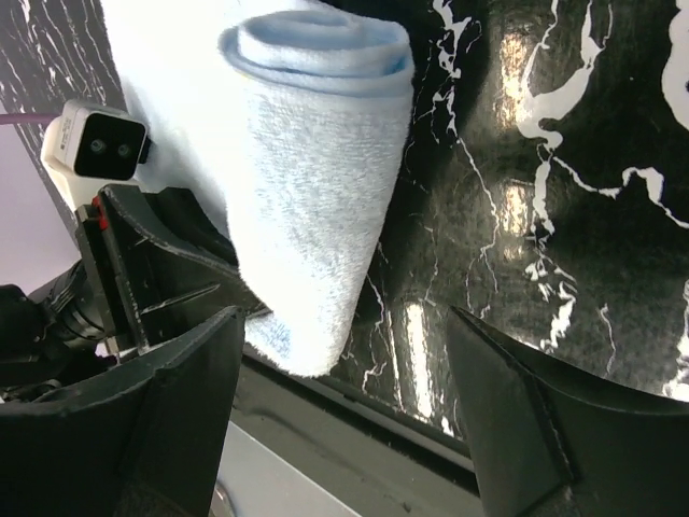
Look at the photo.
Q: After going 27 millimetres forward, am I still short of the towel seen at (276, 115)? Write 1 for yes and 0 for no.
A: 1
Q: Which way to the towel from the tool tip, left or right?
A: Left
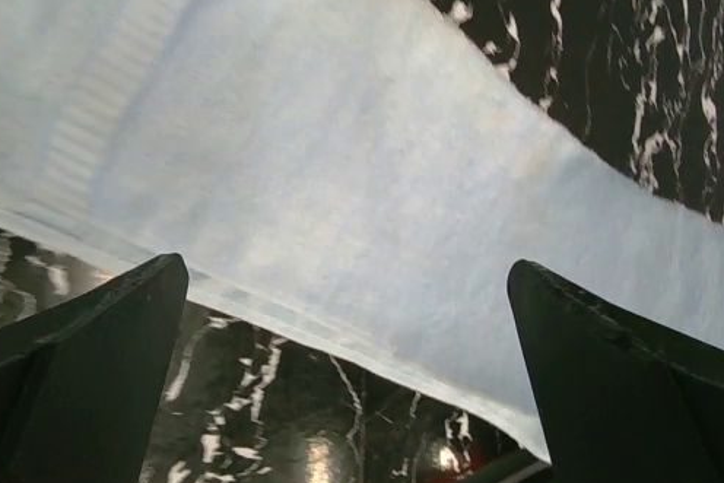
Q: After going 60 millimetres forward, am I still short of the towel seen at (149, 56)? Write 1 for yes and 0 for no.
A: 1
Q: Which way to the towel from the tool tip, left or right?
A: Left
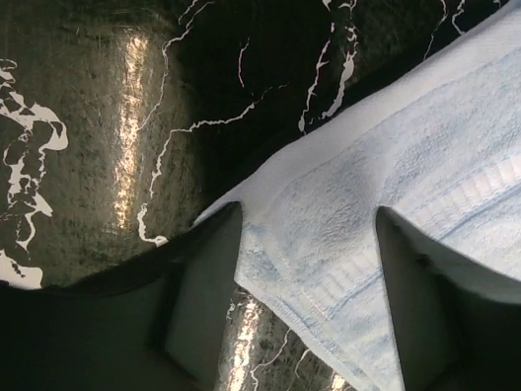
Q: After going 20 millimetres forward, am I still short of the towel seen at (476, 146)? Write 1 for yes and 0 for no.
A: 1
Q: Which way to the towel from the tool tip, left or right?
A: Right
